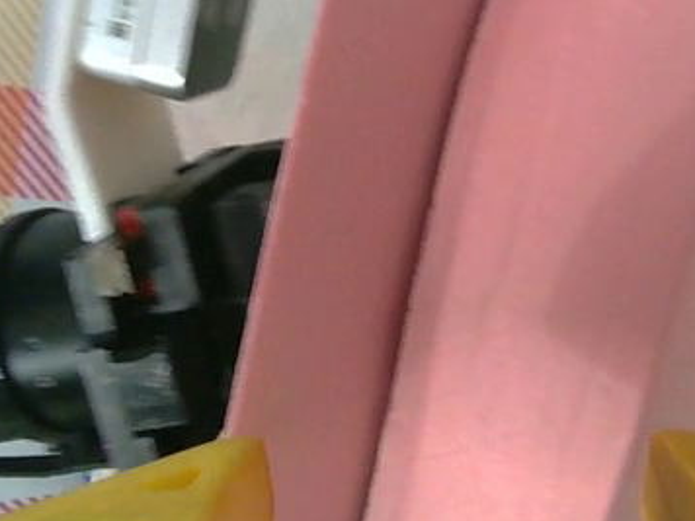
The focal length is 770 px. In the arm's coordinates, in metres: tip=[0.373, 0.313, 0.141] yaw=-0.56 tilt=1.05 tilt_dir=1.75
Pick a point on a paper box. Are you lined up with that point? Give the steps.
Paper box: pixel (608, 266)
Where the gripper would land if lowered straight down: (584, 461)
Error right in the picture ≈ 0.008 m
Error up in the picture ≈ 0.026 m
Picture right, in the arm's axes = (cos(yaw), sin(yaw)) = (cos(-0.56), sin(-0.56)) = (0.847, -0.531)
Picture up, in the arm's axes = (-sin(yaw), cos(yaw)) = (0.531, 0.847)
Move = error right × picture right + error up × picture up = 0.008 × (0.847, -0.531) + 0.026 × (0.531, 0.847) = (0.021, 0.018) m
New position = tip + move = (0.373, 0.313) + (0.021, 0.018) = (0.394, 0.331) m
Length of the move = √(0.021² + 0.018²) = 0.028 m
Lined up (within 0.02 m)? 0.028 ≥ 0.02, so no
